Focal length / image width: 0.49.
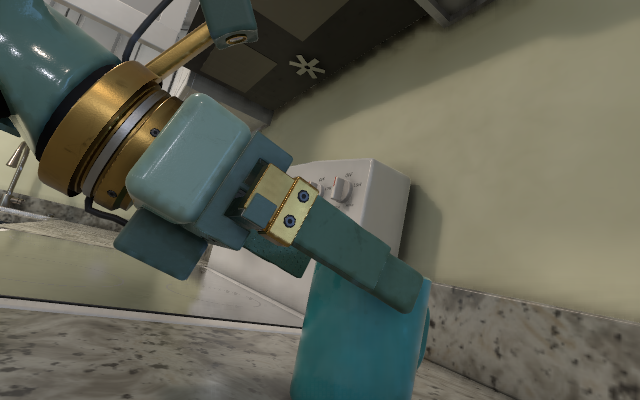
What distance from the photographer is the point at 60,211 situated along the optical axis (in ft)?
6.671

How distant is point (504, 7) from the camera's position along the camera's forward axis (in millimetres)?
505

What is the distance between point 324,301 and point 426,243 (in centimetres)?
33.7

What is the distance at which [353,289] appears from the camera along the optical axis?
0.186m

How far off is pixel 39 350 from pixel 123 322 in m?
0.091

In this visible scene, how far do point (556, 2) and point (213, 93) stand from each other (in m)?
0.984

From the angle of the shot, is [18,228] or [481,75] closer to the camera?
[481,75]

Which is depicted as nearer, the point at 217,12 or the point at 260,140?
the point at 260,140

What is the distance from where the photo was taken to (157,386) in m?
0.180

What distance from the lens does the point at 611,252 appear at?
1.025 feet

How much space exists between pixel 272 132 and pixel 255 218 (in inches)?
44.45

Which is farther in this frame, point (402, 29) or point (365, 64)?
point (365, 64)

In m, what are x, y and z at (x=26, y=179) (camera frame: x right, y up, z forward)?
(-1.804, 0.126, 1.966)

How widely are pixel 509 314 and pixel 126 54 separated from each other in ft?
1.337

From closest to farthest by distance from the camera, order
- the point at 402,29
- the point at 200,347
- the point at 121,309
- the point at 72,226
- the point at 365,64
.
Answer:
the point at 200,347 < the point at 121,309 < the point at 402,29 < the point at 365,64 < the point at 72,226

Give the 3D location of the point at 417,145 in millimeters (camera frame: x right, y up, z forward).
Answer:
(173, 97, 569)

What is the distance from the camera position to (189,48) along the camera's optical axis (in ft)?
0.514

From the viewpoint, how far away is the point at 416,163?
1.829ft

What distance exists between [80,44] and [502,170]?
453mm

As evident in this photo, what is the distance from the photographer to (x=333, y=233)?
12.8cm

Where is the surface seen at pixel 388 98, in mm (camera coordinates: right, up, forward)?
(145, 216, 679)

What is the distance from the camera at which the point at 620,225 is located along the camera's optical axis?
313mm

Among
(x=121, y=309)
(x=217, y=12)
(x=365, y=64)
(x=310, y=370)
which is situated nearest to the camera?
(x=217, y=12)
